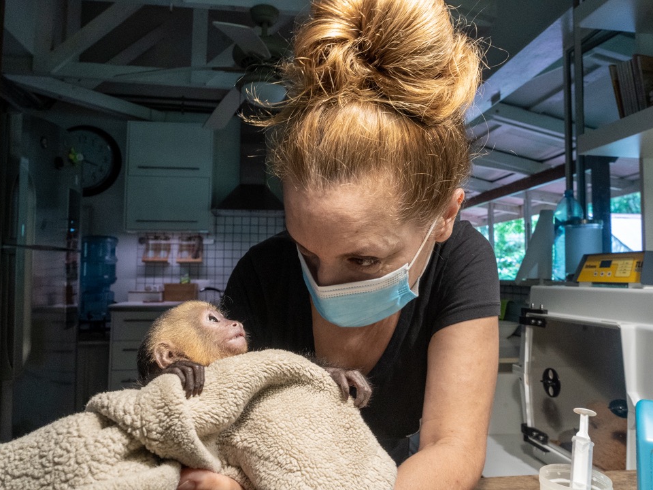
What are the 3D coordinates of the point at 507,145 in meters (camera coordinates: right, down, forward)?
(1.98, -1.09, 5.17)

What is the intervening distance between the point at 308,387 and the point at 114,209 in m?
5.14

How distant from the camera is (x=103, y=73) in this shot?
3.97 m

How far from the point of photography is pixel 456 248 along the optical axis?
0.93 meters

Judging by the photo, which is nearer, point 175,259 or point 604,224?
point 604,224

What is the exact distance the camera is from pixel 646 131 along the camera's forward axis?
1.36 meters

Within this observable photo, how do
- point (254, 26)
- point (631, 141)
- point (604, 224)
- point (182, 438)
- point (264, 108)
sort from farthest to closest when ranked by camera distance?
point (254, 26) → point (604, 224) → point (631, 141) → point (264, 108) → point (182, 438)

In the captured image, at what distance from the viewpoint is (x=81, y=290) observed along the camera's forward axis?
4803 mm

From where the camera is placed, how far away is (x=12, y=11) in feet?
11.5

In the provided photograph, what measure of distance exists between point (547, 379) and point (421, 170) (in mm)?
1021

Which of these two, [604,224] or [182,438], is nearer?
[182,438]

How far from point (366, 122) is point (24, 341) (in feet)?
10.1

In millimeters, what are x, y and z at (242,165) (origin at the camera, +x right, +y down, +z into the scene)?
(-970, -922, 5395)

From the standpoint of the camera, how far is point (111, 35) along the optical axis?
434cm

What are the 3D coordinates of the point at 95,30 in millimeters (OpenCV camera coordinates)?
(-1833, -1697, 3691)

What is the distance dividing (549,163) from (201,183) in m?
3.68

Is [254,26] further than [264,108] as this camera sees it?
Yes

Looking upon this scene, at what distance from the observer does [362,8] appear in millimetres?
716

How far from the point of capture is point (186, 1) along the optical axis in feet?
9.97

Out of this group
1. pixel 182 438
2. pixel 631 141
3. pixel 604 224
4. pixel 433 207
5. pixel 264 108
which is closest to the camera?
pixel 182 438

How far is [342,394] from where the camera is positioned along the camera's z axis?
2.02 feet

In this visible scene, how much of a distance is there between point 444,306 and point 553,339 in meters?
0.72

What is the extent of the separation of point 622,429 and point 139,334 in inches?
152
